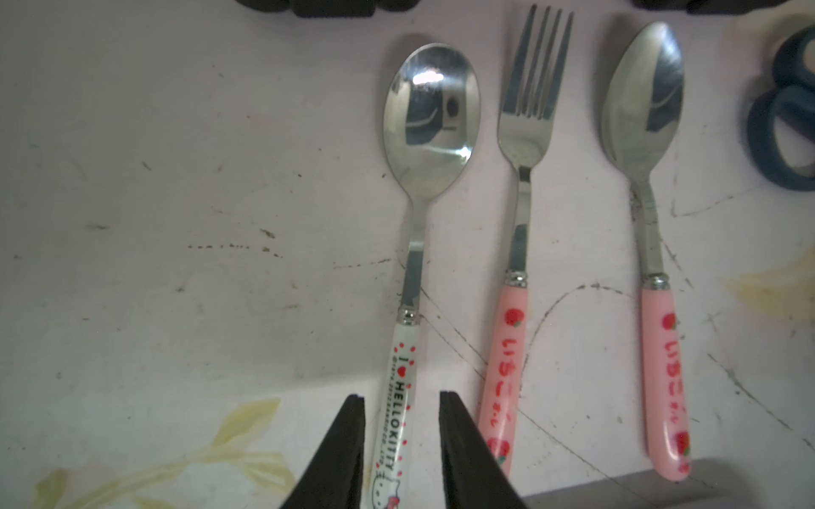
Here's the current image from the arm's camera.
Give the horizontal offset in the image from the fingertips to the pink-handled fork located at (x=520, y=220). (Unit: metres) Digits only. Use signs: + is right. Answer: +0.048
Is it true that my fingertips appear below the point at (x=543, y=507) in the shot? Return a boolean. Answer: false
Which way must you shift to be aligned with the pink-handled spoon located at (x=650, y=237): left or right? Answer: right
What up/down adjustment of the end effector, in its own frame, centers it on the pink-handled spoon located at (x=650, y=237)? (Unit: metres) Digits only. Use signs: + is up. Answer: +0.037
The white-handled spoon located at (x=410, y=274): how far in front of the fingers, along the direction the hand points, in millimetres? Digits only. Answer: 37
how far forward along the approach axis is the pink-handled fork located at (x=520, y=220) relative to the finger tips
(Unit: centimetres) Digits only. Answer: 4.8
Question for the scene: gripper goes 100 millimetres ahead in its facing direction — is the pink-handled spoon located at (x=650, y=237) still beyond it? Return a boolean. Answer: false
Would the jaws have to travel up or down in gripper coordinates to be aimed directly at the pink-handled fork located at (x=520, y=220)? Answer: up
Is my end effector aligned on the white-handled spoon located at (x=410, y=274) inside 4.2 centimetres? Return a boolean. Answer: true
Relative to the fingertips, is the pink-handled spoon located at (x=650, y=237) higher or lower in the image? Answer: higher
